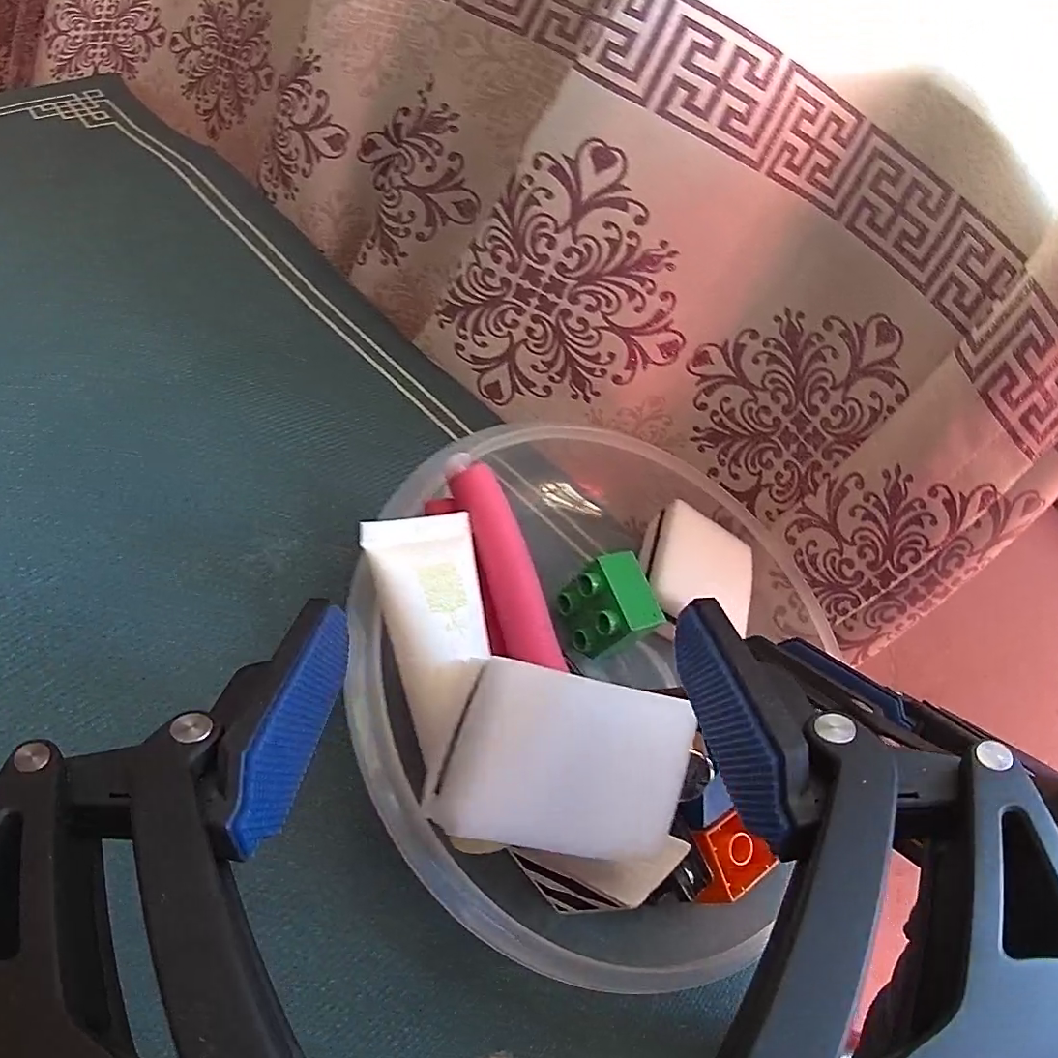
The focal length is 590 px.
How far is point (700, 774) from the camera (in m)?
0.16
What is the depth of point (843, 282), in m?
0.23
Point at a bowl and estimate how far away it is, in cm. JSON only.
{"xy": [584, 490], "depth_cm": 27.3}
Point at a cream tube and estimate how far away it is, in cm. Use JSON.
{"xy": [423, 560], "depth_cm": 16.1}
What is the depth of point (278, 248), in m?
0.31
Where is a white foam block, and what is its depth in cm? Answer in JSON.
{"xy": [557, 761], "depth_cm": 12.3}
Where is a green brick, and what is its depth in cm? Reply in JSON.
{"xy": [605, 608], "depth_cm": 20.9}
